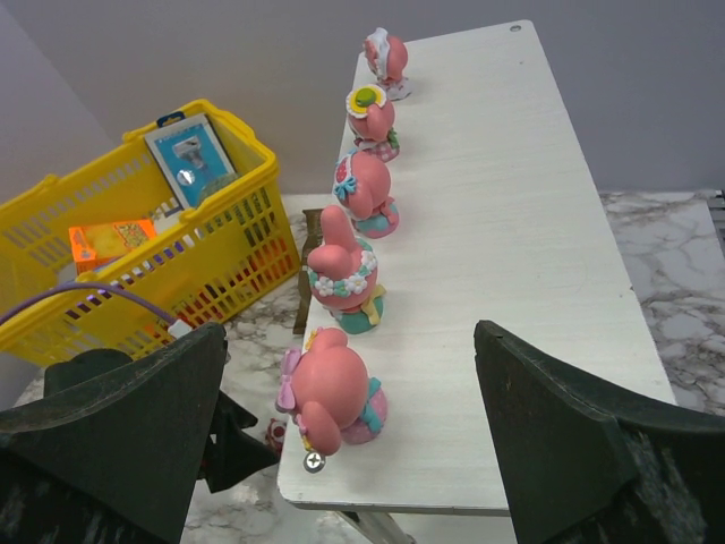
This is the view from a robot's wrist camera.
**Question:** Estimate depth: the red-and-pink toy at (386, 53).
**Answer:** approx. 40.5 centimetres

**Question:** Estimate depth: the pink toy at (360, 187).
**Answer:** approx. 29.1 centimetres

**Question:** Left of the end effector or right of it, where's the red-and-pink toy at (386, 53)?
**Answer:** right

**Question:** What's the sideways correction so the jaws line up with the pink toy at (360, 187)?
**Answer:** right by 0.4 centimetres

